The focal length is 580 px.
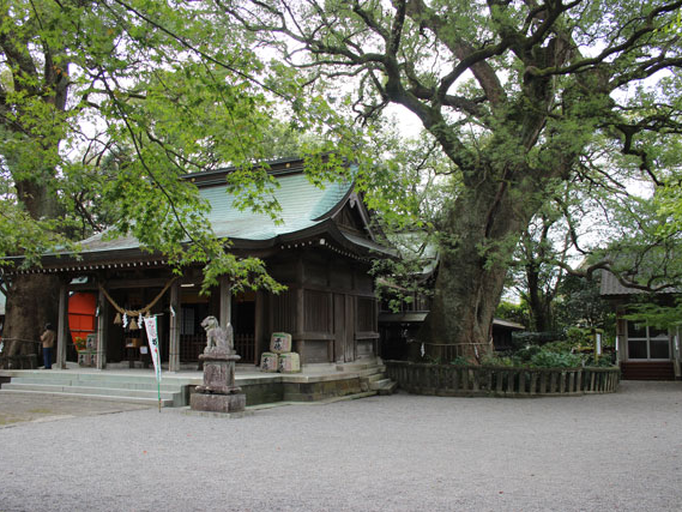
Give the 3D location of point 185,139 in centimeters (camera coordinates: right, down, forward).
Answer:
(-176, -132, 654)

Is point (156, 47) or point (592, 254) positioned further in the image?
point (592, 254)

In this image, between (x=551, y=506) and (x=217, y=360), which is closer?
(x=551, y=506)

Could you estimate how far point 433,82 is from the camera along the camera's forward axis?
17.6 meters

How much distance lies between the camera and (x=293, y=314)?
14671mm

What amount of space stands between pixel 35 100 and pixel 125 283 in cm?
923

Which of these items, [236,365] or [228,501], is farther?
[236,365]

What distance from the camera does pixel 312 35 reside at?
15421mm

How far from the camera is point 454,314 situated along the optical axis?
16.5 metres

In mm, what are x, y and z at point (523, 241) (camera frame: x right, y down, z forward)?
(4814, -379, 15271)

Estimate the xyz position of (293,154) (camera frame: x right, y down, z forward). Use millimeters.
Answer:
(-2376, -5049, 28639)

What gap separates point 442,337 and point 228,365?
25.5 feet

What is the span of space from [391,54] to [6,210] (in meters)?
9.72

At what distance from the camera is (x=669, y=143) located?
15.2 metres

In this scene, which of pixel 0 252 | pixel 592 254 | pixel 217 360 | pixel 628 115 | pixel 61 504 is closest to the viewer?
pixel 61 504

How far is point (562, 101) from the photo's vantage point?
14.7 meters

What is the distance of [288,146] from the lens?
2933 cm

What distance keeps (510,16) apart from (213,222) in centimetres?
990

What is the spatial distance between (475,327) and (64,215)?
46.0ft

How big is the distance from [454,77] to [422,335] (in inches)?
294

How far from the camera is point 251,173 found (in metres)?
6.34

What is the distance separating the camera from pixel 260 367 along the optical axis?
46.1 ft

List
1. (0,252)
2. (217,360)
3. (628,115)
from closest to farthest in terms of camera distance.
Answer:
(0,252) → (217,360) → (628,115)
